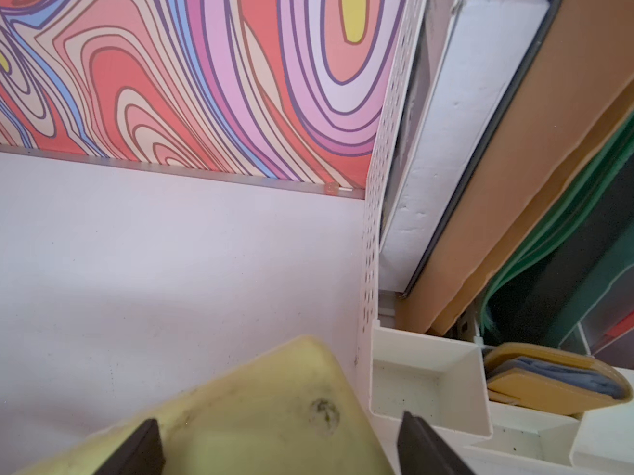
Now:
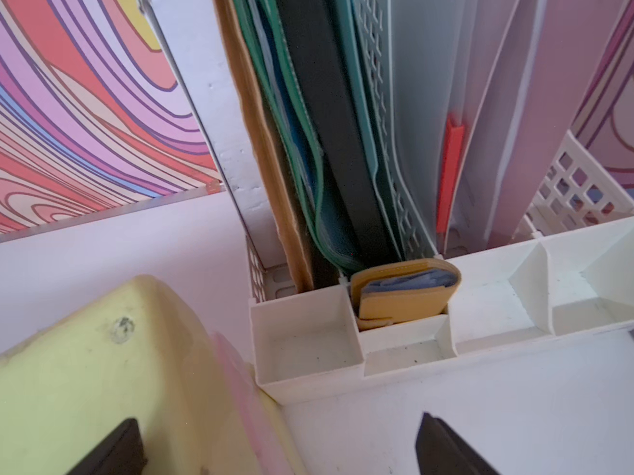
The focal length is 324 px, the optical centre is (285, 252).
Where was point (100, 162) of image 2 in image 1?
[238, 127]
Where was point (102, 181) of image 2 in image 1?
[229, 144]
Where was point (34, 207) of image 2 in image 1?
[155, 145]
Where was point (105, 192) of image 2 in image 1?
[226, 155]
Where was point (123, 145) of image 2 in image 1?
[268, 118]
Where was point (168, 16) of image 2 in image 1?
[470, 25]
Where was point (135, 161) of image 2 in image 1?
[270, 138]
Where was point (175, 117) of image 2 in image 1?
[332, 110]
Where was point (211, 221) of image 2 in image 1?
[325, 222]
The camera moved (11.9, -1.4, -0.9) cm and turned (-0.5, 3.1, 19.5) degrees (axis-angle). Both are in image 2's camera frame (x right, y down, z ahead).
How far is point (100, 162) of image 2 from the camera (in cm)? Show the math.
Same point in image 1: (238, 127)
Lens distortion: small, but non-square pixels can throw off triangulation
Estimated depth: about 45.9 cm
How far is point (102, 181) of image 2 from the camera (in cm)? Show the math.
Same point in image 1: (229, 144)
Lens distortion: small, but non-square pixels can throw off triangulation
Estimated depth: about 48.3 cm
